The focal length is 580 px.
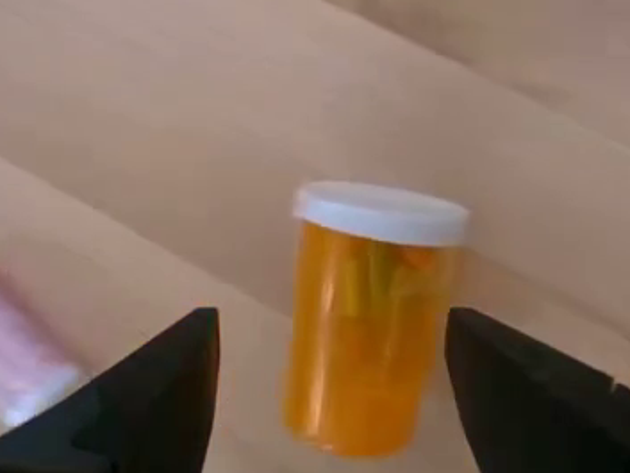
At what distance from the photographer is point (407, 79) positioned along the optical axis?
0.572 feet

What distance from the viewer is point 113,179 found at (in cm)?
19.6

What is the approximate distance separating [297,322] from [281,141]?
0.06m

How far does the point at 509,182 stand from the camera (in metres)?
0.17

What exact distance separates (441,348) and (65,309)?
134mm

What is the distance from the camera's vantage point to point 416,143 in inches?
6.96

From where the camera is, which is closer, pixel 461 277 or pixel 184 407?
pixel 184 407

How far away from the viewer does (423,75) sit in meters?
0.17

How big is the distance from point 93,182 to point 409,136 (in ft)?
0.36

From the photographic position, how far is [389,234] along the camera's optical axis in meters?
0.14

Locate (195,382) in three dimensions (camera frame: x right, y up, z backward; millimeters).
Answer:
(-18, -21, -84)

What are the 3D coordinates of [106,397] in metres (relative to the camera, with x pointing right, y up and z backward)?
(-0.025, -0.019, -0.069)

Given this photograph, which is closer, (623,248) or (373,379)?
(373,379)

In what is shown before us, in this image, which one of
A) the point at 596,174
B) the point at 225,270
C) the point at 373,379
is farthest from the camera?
the point at 225,270

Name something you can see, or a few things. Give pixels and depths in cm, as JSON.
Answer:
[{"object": "white cap", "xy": [382, 213], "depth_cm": 14.0}]

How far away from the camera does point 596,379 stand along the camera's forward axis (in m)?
0.07

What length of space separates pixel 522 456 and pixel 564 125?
11.5 cm

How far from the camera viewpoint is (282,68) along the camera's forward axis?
180mm
